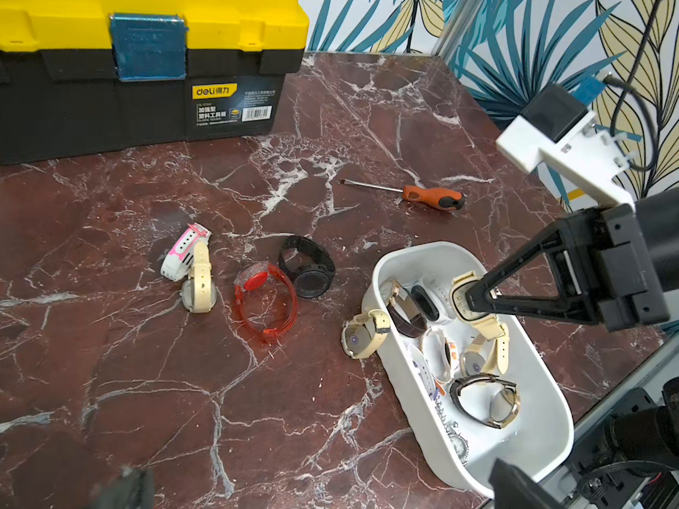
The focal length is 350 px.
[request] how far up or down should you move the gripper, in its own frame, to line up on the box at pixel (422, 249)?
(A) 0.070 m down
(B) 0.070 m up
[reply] (A) 0.070 m down
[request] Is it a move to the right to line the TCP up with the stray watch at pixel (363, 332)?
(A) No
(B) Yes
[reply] (B) Yes
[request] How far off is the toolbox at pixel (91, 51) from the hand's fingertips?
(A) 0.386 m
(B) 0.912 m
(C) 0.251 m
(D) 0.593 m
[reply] (A) 0.386 m
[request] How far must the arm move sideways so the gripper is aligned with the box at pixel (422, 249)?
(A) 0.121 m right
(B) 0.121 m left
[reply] (A) 0.121 m right
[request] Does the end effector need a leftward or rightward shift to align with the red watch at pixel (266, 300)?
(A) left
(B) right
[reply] (A) left
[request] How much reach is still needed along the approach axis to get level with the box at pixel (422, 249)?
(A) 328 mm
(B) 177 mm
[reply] (A) 328 mm
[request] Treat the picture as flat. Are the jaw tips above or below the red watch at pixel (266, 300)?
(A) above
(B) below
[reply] (B) below
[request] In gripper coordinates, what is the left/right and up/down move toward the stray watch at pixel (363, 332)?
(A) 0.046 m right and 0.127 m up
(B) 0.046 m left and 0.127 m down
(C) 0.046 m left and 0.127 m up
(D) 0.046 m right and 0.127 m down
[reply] (D) 0.046 m right and 0.127 m down
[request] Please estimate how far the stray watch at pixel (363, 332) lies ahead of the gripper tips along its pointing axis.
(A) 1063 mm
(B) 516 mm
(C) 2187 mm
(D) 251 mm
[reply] (D) 251 mm
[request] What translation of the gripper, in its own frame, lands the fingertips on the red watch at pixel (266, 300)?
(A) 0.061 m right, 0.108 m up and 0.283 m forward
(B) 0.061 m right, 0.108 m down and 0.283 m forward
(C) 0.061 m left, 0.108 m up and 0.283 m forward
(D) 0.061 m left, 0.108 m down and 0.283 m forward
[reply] (D) 0.061 m left, 0.108 m down and 0.283 m forward
